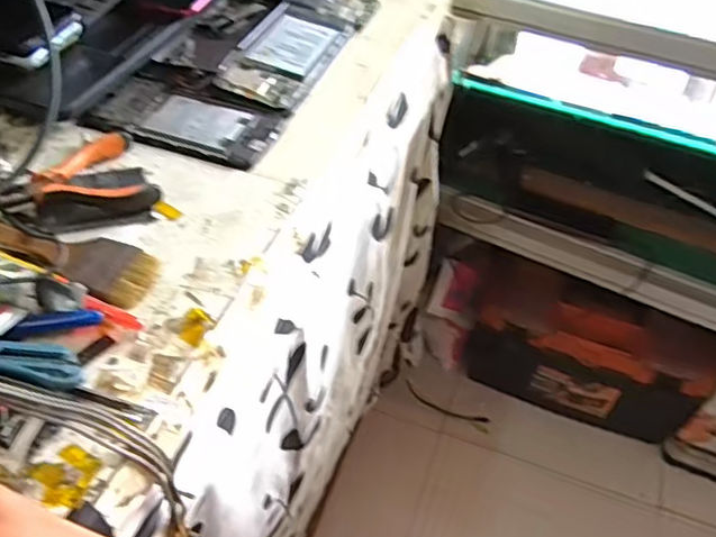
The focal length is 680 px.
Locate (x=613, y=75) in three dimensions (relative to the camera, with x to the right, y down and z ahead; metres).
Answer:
(0.497, -0.380, 1.442)

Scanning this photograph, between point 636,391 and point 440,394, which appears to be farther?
point 440,394

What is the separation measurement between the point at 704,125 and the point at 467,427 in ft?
2.275

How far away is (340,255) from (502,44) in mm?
990

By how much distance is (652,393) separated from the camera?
4.242 feet

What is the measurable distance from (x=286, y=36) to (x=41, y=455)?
450 millimetres

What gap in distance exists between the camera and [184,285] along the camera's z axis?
0.437 m

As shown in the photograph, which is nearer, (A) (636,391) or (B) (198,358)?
(B) (198,358)

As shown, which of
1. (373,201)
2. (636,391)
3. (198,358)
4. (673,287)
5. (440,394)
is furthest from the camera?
(440,394)

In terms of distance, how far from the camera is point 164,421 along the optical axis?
0.372 meters

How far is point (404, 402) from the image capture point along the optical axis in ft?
4.558

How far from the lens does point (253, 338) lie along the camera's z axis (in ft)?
1.549

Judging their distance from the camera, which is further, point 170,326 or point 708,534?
point 708,534

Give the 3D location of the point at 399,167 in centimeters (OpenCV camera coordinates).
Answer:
(4.3, -11.0, 76.2)

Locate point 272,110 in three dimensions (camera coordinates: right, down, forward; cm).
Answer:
(-7.4, -13.4, 58.1)

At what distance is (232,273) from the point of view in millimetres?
448

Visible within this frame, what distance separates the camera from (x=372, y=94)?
0.614 metres

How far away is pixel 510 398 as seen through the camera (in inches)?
58.41

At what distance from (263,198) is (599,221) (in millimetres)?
786

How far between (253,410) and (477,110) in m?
0.714

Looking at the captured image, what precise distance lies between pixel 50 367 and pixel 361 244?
0.395 metres

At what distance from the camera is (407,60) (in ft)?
2.305

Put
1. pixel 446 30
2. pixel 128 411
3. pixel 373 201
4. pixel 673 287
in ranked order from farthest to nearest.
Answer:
pixel 673 287, pixel 446 30, pixel 373 201, pixel 128 411
